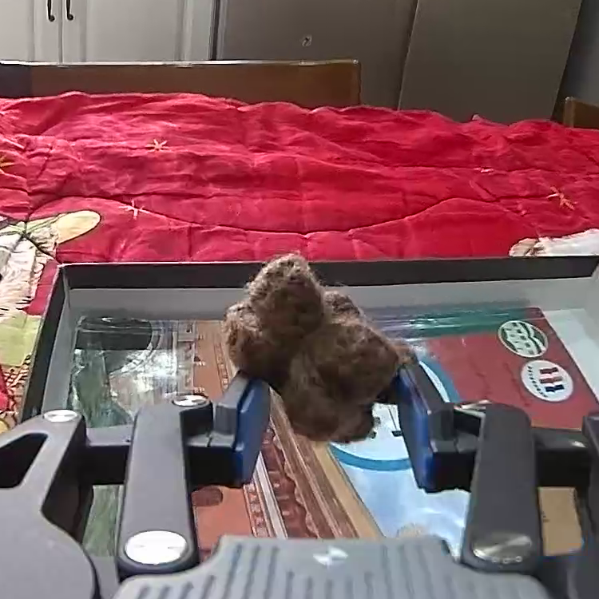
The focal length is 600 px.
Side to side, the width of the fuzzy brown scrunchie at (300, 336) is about 1.5 in.
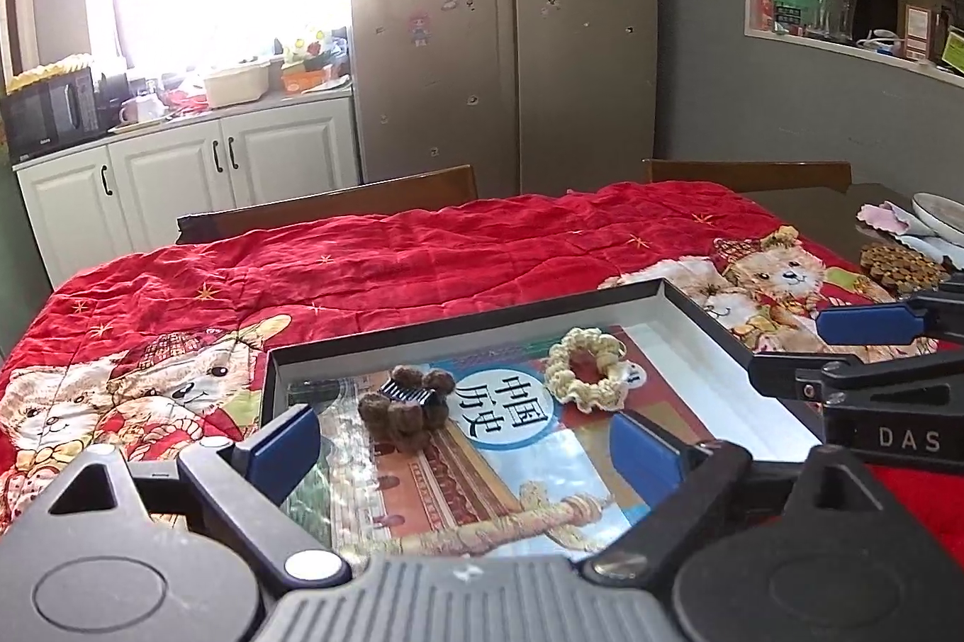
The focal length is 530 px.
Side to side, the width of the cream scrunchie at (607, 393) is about 2.1 in.
